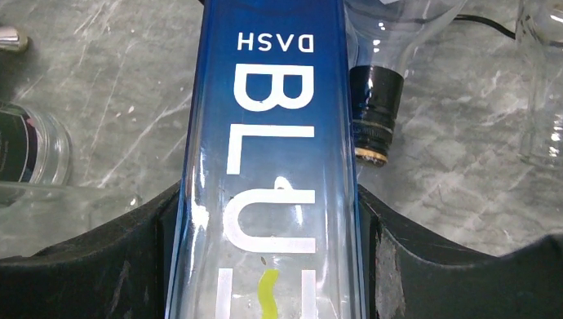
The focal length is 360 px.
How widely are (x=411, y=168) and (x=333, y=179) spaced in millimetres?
130

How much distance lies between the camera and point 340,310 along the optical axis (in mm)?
101

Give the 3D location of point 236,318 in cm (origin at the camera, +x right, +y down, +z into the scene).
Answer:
(-1.3, 4.4, 10.1)

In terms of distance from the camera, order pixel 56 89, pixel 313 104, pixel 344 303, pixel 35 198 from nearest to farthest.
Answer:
pixel 344 303 → pixel 313 104 → pixel 35 198 → pixel 56 89

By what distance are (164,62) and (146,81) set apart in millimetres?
22

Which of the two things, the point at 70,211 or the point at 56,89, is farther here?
the point at 56,89

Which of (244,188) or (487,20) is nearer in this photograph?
(244,188)

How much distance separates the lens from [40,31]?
34.1cm

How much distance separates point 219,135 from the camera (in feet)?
0.398

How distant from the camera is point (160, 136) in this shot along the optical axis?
11.21 inches

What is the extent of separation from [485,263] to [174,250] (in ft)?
0.288

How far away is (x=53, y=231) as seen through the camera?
302 mm

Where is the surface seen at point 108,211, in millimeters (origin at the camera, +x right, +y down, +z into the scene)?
(-140, 42, 289)

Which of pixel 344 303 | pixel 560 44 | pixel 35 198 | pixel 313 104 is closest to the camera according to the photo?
pixel 344 303

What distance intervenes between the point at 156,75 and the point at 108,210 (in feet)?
0.383

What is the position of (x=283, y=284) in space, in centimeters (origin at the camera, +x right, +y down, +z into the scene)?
(0.1, 3.6, 10.4)

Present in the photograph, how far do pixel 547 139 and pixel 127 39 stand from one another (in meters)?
0.325

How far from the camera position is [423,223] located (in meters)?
0.221

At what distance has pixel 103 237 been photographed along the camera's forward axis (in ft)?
0.289

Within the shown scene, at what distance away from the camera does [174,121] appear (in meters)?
0.283

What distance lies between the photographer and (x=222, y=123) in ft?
0.403

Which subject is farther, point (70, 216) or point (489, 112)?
point (70, 216)

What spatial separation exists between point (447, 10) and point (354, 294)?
0.498 feet
